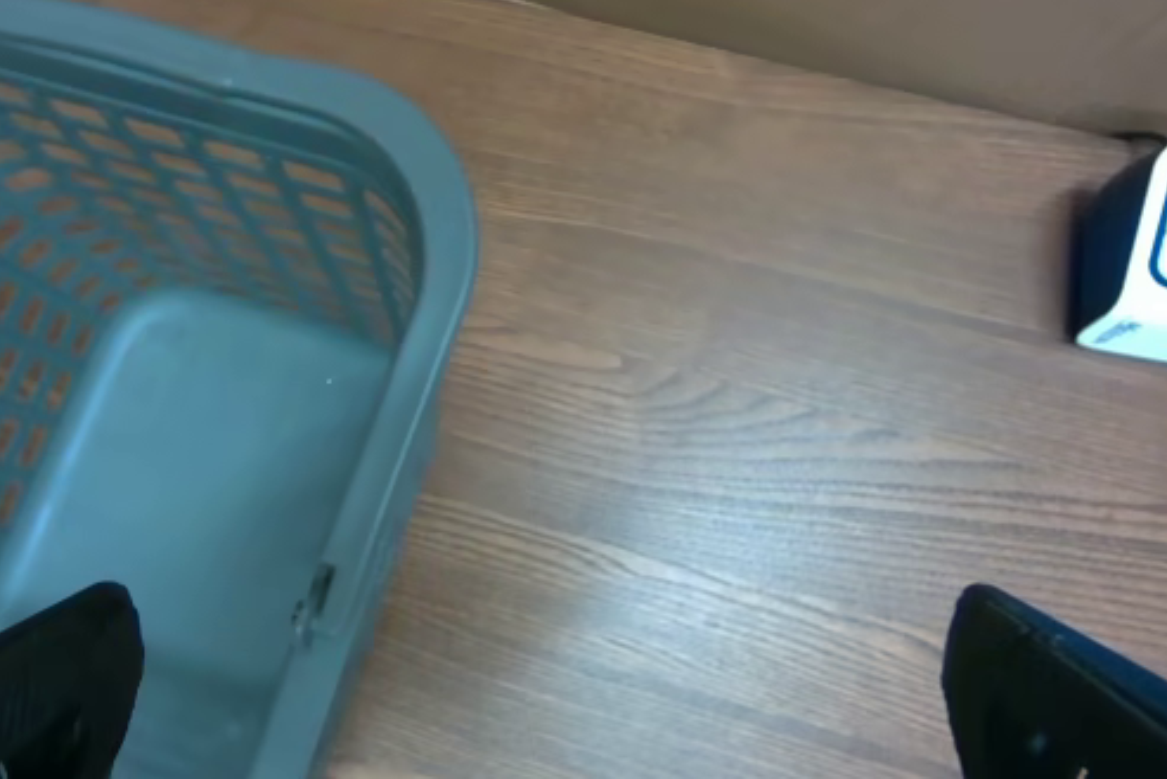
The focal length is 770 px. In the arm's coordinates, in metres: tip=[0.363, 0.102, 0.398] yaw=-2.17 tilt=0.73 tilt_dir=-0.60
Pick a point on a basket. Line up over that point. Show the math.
Basket: at (124, 242)
Where the gripper would land: (524, 582)
Gap right in the image ≈ -0.235 m
Gap up in the image ≈ 0.186 m
Image right, in the arm's axes = (cos(yaw), sin(yaw)) = (cos(-2.17), sin(-2.17)) = (-0.564, -0.826)
Image up, in the arm's axes = (-sin(yaw), cos(yaw)) = (0.826, -0.564)
Move = gap right × image right + gap up × image up = -0.235 × (-0.564, -0.826) + 0.186 × (0.826, -0.564) = (0.286, 0.089) m
Goal = tip + move = (0.363, 0.102) + (0.286, 0.089) = (0.649, 0.191) m
Distance to move = √(0.286² + 0.089²) = 0.300 m
Lined up already (within 0.02 m)? 0.300 ≥ 0.02, so no
